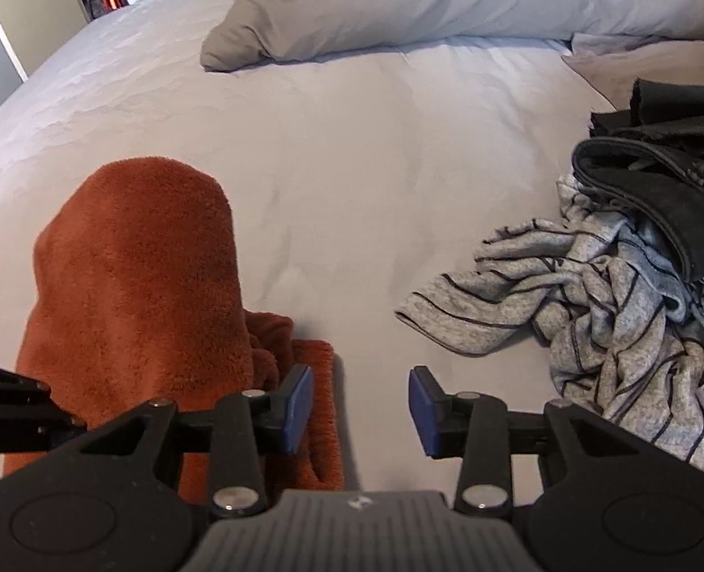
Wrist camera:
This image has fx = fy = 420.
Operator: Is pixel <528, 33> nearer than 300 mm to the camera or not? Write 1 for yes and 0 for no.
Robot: 0
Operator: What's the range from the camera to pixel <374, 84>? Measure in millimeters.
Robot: approximately 526 mm
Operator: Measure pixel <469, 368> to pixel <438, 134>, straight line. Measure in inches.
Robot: approximately 10.9 in
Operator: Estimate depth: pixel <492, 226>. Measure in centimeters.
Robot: approximately 36.2 cm
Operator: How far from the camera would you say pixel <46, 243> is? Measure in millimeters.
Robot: approximately 213 mm
